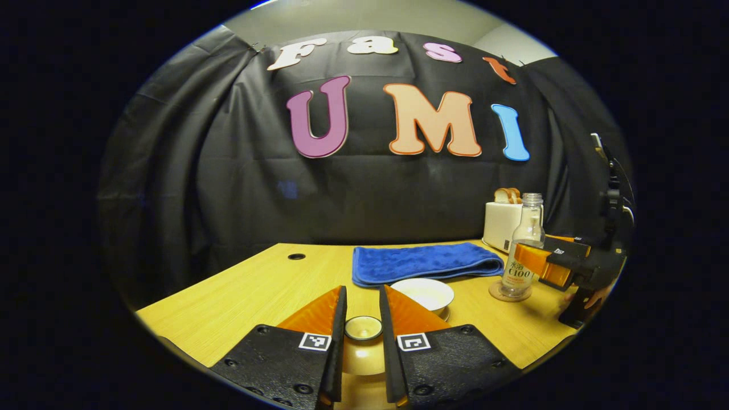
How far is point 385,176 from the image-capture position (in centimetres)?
57.0

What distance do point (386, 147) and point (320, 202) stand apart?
0.995ft

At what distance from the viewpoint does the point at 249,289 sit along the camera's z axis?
267 mm

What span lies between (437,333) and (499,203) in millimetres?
574

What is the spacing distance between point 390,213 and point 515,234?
0.42 meters

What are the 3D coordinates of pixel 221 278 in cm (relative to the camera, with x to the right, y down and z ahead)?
(-32.2, 17.5, 28.6)

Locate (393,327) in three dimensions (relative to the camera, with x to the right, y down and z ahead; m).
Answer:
(0.016, 0.073, 0.079)

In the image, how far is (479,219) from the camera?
0.57m

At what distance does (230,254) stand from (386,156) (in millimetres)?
690

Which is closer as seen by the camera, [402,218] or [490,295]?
[490,295]

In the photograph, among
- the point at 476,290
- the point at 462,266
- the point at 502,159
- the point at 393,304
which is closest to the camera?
the point at 393,304

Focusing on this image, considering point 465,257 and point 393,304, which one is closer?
point 393,304

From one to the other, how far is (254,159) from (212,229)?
33.8cm

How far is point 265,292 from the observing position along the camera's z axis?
0.881 feet

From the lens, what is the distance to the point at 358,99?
53.1cm

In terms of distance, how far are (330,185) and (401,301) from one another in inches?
20.81

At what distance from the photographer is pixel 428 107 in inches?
19.98

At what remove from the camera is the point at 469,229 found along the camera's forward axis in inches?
23.01

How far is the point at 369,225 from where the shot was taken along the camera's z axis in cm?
60.8

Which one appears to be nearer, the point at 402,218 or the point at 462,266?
the point at 462,266

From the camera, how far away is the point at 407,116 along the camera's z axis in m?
0.51

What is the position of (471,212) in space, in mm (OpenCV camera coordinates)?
(382, 13, 569)

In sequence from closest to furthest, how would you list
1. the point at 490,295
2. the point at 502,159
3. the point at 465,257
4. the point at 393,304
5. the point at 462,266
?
the point at 393,304
the point at 490,295
the point at 462,266
the point at 465,257
the point at 502,159
